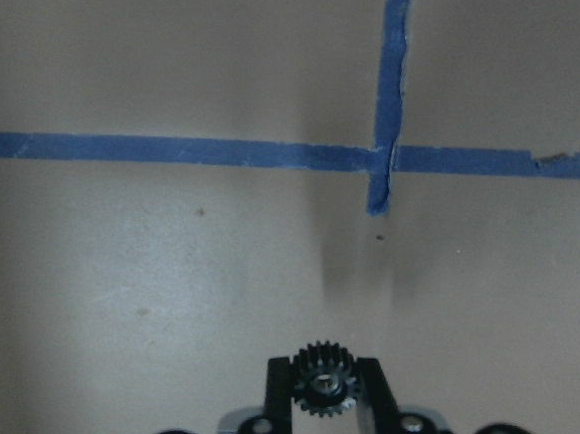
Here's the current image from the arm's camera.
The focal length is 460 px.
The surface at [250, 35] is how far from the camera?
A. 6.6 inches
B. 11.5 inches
A
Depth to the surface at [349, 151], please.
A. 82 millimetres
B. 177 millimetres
B
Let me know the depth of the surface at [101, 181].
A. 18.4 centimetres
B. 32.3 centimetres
A
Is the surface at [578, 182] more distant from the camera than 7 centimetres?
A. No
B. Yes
B
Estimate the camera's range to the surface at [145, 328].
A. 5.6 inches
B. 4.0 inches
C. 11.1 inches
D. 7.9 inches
D
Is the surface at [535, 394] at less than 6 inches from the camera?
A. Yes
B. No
B
